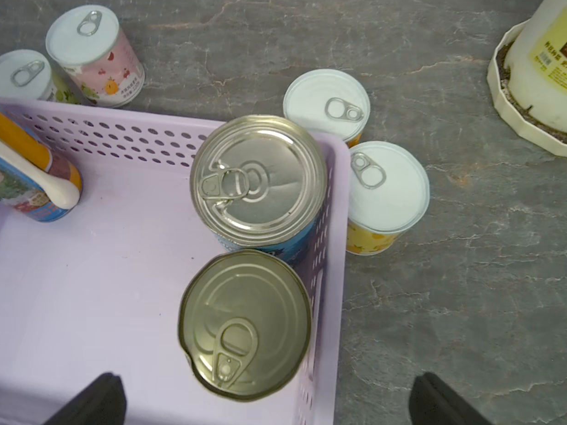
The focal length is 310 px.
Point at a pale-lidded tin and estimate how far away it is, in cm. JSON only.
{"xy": [244, 310], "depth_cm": 17.0}
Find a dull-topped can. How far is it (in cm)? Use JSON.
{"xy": [257, 182], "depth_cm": 19.1}
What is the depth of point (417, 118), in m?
0.33
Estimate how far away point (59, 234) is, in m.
0.30
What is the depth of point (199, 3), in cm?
40.1
